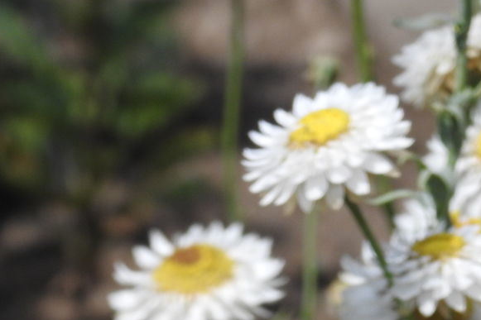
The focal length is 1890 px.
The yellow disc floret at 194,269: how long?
~16 millimeters

